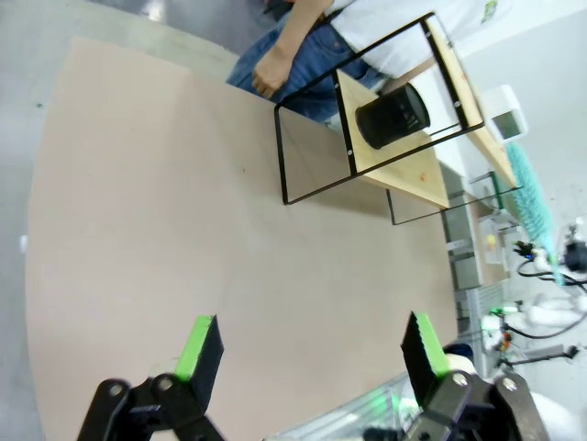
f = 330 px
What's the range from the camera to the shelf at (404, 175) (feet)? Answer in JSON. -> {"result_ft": 2.0}
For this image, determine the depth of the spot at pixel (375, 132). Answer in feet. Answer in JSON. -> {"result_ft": 1.7}
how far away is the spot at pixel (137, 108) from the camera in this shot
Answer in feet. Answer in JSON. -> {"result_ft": 1.4}
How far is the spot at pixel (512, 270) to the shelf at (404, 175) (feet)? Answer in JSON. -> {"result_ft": 10.2}
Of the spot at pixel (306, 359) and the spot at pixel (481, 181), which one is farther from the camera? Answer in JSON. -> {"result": "spot at pixel (481, 181)"}
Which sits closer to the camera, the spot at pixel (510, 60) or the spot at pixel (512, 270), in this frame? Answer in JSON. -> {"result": "spot at pixel (510, 60)"}
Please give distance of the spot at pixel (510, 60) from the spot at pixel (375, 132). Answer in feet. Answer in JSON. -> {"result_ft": 7.8}
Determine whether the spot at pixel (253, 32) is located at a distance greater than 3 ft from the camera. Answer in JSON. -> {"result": true}
